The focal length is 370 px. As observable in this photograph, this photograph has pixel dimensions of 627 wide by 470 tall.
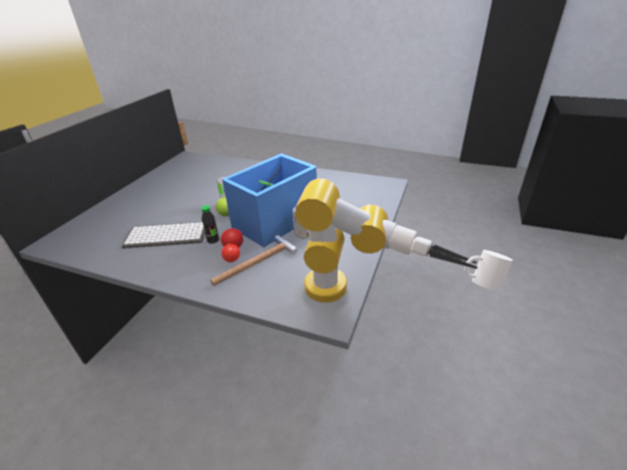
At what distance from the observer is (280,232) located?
1.422m

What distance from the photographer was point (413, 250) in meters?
1.036

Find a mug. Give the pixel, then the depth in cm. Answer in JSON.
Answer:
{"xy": [490, 270], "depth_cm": 97.0}

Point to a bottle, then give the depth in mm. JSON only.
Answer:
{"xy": [210, 225], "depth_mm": 1370}

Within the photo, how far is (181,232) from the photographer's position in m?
1.456

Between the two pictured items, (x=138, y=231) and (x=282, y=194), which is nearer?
(x=282, y=194)

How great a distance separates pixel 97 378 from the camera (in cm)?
173.7

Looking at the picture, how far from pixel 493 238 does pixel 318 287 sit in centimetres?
183.2

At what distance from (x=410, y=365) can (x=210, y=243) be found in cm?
107.7

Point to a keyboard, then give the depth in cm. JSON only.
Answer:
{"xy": [165, 235], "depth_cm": 144.5}

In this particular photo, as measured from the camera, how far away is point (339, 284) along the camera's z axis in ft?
3.787

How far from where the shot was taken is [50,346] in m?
1.903

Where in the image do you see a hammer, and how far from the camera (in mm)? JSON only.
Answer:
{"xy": [256, 259], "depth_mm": 1290}

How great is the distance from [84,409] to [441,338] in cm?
167.2

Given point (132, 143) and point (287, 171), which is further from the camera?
point (132, 143)

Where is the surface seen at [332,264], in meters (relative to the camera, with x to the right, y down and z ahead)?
(0.054, 0.085, 1.056)

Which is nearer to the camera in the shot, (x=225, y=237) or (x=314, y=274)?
(x=314, y=274)

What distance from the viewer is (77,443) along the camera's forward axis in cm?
149.6

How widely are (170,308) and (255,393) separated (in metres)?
0.757

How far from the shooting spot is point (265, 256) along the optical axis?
51.61 inches

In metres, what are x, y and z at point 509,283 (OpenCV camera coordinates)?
(1.144, 0.282, 2.156)
